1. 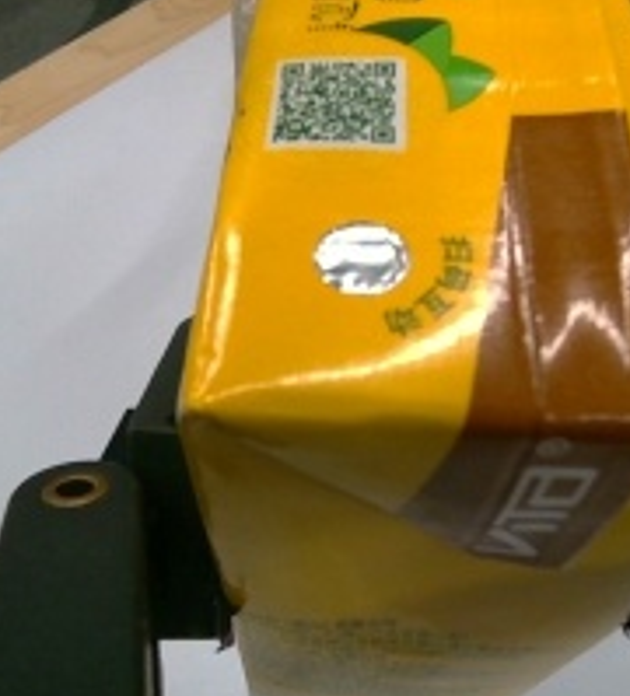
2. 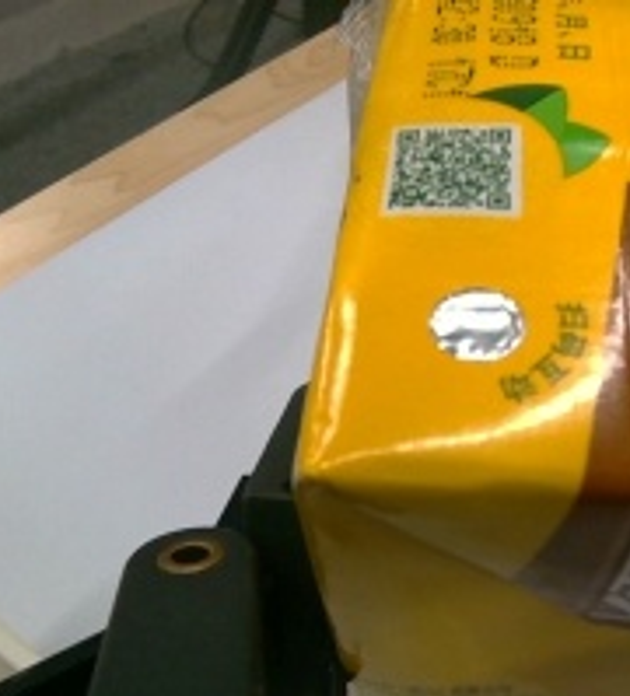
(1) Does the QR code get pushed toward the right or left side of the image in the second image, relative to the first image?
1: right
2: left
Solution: 1
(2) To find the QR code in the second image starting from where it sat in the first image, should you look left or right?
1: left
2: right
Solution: 2
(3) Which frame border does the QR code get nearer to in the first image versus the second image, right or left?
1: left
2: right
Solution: 1
